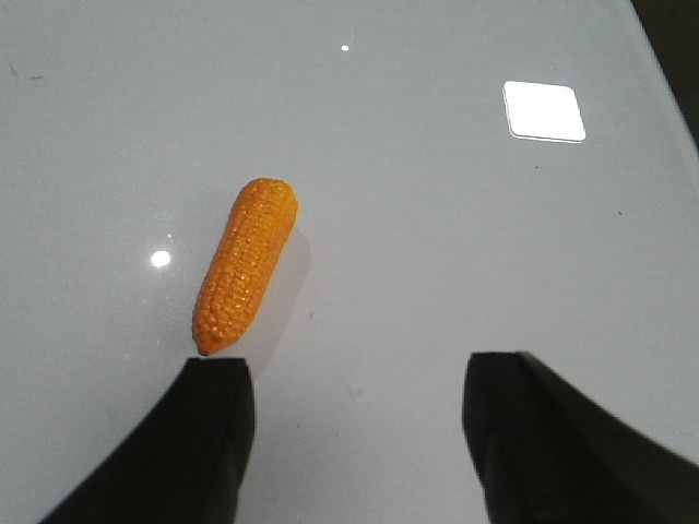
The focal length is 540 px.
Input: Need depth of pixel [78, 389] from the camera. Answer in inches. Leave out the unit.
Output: 13.2
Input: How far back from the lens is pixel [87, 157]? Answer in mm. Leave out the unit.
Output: 432
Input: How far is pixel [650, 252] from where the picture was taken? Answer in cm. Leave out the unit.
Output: 44.1
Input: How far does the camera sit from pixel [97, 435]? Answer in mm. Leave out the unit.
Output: 323
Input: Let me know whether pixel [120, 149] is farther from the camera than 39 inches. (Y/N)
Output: N
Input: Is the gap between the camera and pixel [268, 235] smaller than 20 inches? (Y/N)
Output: Y
